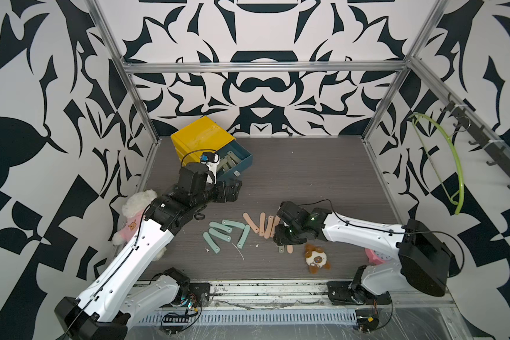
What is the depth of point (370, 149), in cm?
124.5
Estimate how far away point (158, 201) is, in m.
0.498
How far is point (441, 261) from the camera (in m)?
0.453
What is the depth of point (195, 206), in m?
0.550
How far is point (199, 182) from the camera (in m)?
0.538
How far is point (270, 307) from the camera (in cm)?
73.5
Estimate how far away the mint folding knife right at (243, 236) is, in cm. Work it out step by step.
Edge pixels: (238, 248), (248, 224)
Real size ≈ 9.7 cm
Size in the image = √((248 − 238)² + (248 − 224)²) = 26 px
Focal length ≈ 220 px
Distance = focal length × real size / size in the image = 220 × 9.7 / 26 = 82.1 cm
